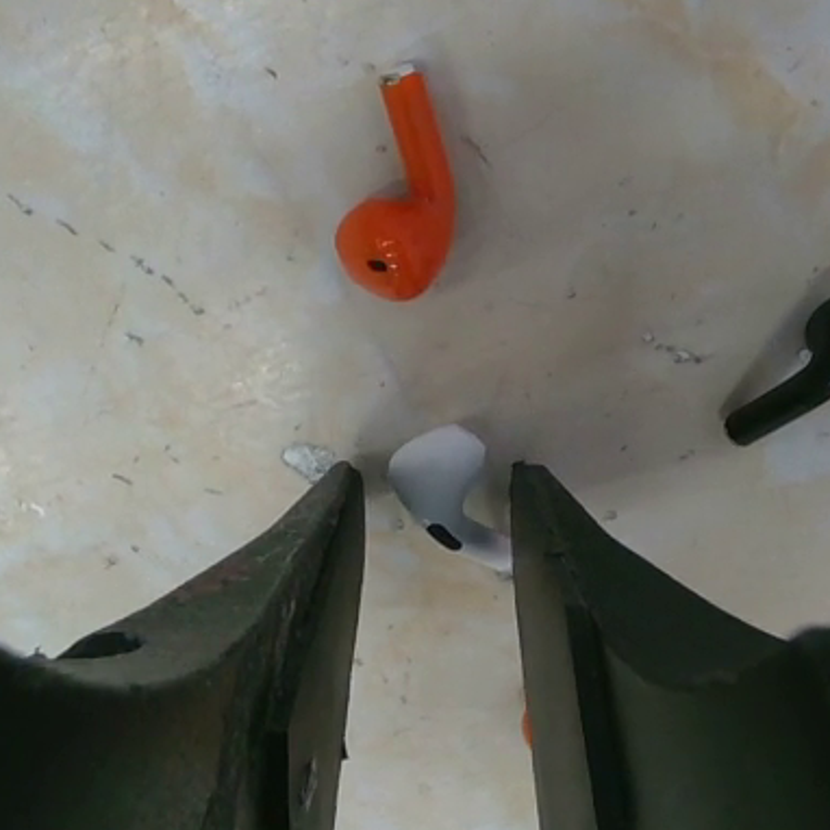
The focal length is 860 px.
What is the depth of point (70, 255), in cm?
13.2
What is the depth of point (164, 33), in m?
0.117
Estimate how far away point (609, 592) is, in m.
0.089
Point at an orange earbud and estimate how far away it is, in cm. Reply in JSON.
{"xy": [392, 240], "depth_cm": 12.1}
